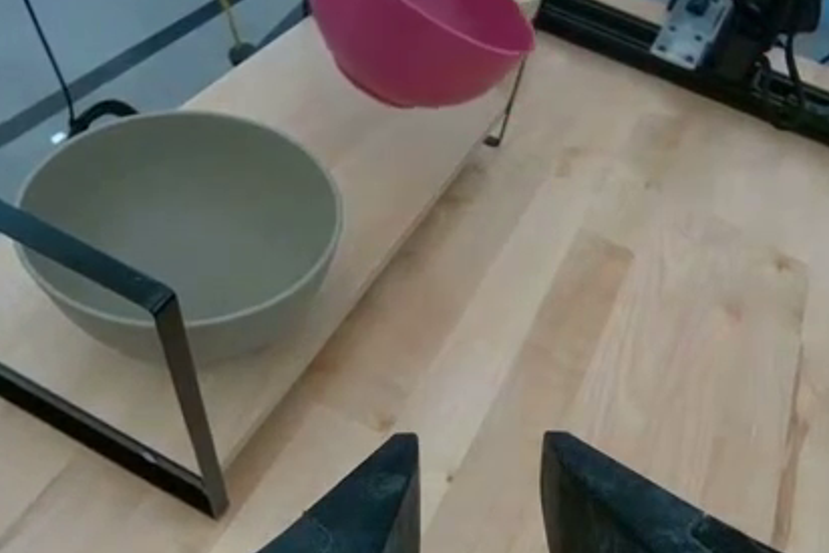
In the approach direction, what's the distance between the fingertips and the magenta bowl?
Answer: 29.4 cm
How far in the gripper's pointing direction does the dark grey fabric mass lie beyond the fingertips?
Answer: dark grey fabric mass not found
